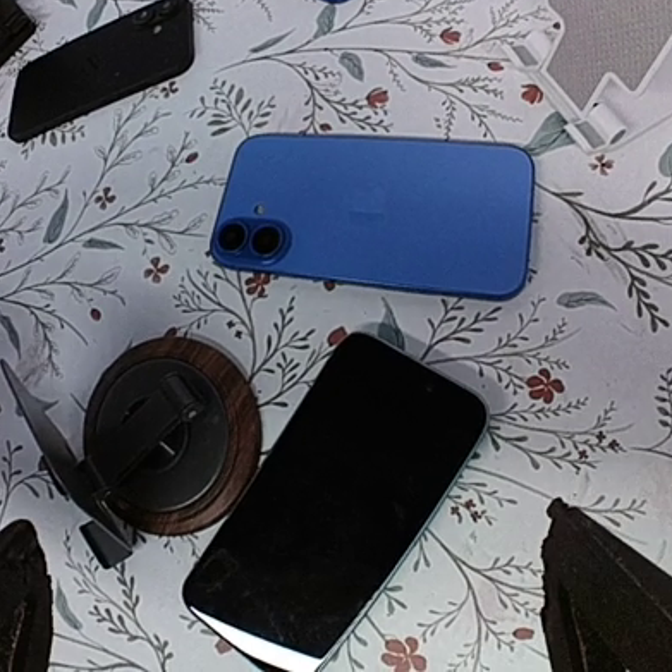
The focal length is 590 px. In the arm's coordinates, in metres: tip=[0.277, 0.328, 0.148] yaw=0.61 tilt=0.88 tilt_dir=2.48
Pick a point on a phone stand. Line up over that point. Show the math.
Phone stand: pixel (641, 40)
Spot straight below the gripper: (410, 512)
Gap right in the image ~ 0.116 m
Gap up in the image ~ 0.157 m
Image right, in the arm's axes = (cos(yaw), sin(yaw)) = (cos(0.61), sin(0.61)) = (0.820, 0.573)
Image up, in the arm's axes = (-sin(yaw), cos(yaw)) = (-0.573, 0.820)
Move = gap right * image right + gap up * image up = 0.116 * (0.820, 0.573) + 0.157 * (-0.573, 0.820) = (0.005, 0.195) m
Goal = tip + move = (0.277, 0.328) + (0.005, 0.195) = (0.282, 0.523) m
Distance to move = sqrt(0.005**2 + 0.195**2) = 0.195 m
Already lined up (within 0.02 m)? 0.195 >= 0.02, so no
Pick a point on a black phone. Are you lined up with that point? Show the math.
Black phone: pixel (138, 52)
Spot straight below the gripper: (410, 512)
Gap right in the image ~ -0.145 m
Gap up in the image ~ 0.267 m
Image right, in the arm's axes = (cos(yaw), sin(yaw)) = (cos(0.61), sin(0.61)) = (0.820, 0.573)
Image up, in the arm's axes = (-sin(yaw), cos(yaw)) = (-0.573, 0.820)
Move = gap right * image right + gap up * image up = -0.145 * (0.820, 0.573) + 0.267 * (-0.573, 0.820) = (-0.272, 0.136) m
Goal = tip + move = (0.277, 0.328) + (-0.272, 0.136) = (0.005, 0.464) m
Distance to move = sqrt((-0.272)**2 + 0.136**2) = 0.304 m
Lined up (within 0.02 m)? 0.304 >= 0.02, so no
